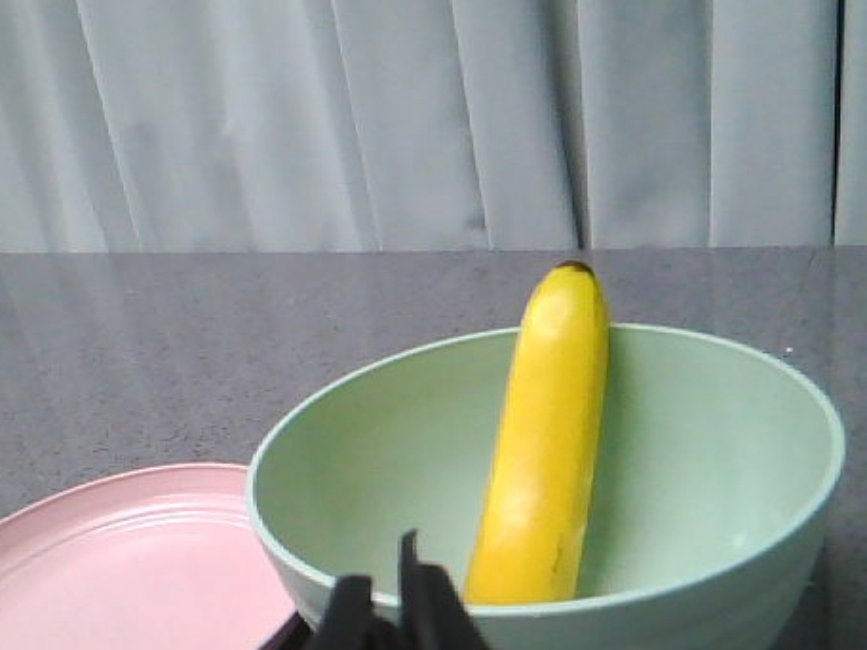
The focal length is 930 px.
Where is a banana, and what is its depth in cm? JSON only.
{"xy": [544, 449], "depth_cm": 36.5}
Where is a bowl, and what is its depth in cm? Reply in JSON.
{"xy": [668, 618], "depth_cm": 24.5}
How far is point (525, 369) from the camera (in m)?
0.379
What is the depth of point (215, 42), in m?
0.909
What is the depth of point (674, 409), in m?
0.390
